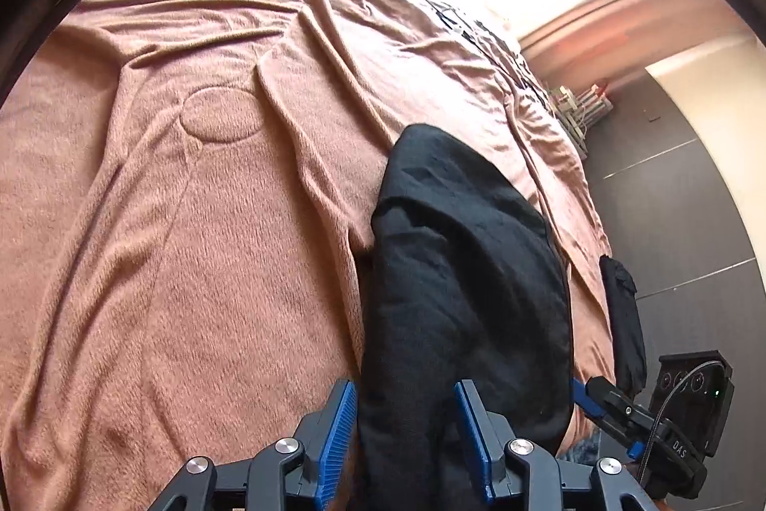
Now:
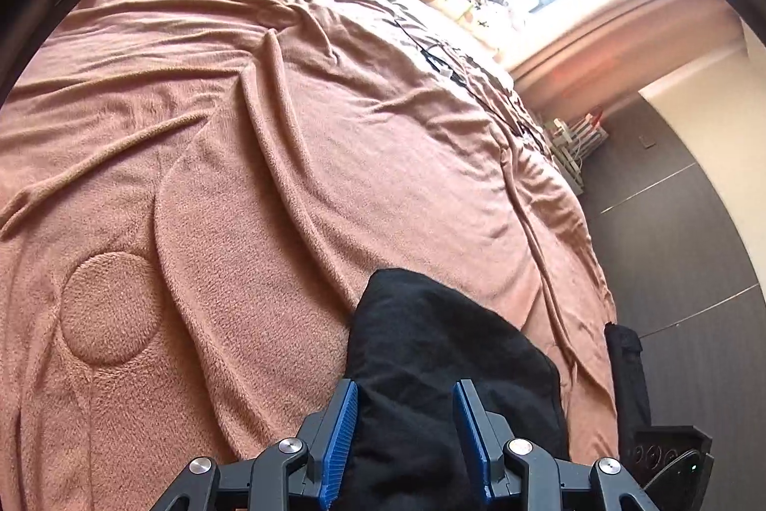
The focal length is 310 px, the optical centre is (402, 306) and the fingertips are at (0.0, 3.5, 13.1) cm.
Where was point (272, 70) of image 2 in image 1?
[323, 11]
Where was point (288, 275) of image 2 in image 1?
[349, 122]
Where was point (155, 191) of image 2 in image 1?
[255, 63]
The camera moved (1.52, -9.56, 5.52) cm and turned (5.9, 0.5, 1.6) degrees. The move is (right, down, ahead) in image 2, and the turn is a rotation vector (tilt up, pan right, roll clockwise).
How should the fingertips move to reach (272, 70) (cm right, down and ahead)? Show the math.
Match in image 1: (323, 11)
Lens distortion: large, but it mostly cancels out here
Corrected for the turn = (323, 11) rotated by (-5.9, -0.5, -1.6) degrees = (320, 68)
Disparity in x = 320 - 272 = 48 px
Pixels from centre = 320 - 402 = -82 px
Depth = (focal length * move right - pixels from centre * move ahead) / disparity = (310 * 1.52 - (-82) * 5.52) / 48 = (471.2 - (-452.64)) / 48 = 923.84 / 48 = 19.2 cm
Right of the camera ≈ -11.3 cm
Down from the camera ≈ -20.4 cm
Offset = (right, down, depth) - fingertips = (-11.3, -20.4, 19.2) - (0.0, 3.5, 13.1) = (-11.3, -23.9, 6.1) cm
Between the fingers? no
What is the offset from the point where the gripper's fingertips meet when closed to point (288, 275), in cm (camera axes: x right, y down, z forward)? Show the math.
Match in image 1: (349, 122)
Lens distortion: too large to triangulate
Depth ≈ 15.0 cm
Right of the camera ≈ -5.8 cm
Down from the camera ≈ -1.6 cm
Offset = (right, down, depth) - fingertips = (-5.8, -1.6, 15.0) - (0.0, 3.5, 13.1) = (-5.8, -5.1, 1.9) cm
Between the fingers? no
